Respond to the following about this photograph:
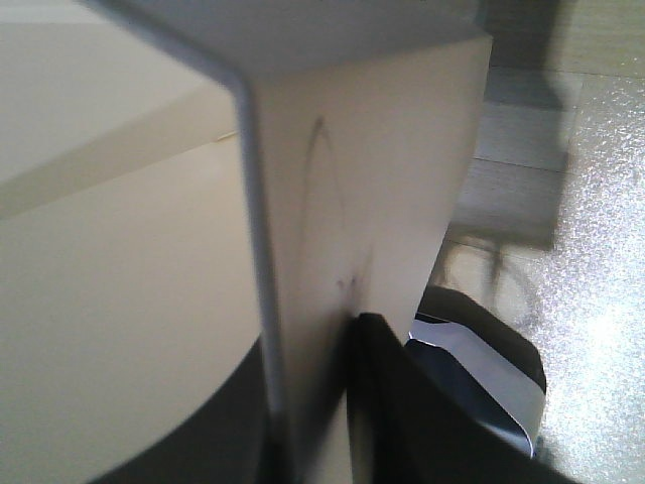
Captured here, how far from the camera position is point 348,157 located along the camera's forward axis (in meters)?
0.112

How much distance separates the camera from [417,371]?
8.9 centimetres

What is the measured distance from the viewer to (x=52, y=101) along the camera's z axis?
342mm

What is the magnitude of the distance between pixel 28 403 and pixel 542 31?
0.670 m

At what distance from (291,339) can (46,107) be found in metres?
0.328

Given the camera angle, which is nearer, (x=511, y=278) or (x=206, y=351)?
(x=206, y=351)

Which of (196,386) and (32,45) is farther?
(32,45)

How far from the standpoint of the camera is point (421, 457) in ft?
0.207

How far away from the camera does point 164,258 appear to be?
0.350 m

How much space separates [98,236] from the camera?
0.357 m

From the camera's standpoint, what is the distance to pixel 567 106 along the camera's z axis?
0.655 meters

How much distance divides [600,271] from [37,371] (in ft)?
2.195

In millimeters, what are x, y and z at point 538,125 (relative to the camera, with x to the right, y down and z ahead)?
(287, -137, 678)

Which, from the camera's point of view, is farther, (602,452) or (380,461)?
(602,452)

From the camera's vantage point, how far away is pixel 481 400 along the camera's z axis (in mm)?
657

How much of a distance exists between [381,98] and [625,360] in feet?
2.357

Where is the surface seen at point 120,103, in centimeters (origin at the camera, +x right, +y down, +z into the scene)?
(-16.1, -9.7, 39.3)

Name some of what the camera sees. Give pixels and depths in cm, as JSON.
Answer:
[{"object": "trash bin", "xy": [131, 253], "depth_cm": 34.9}]
